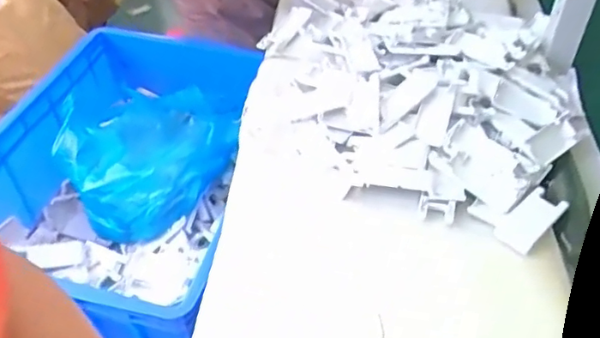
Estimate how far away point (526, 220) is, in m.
0.613
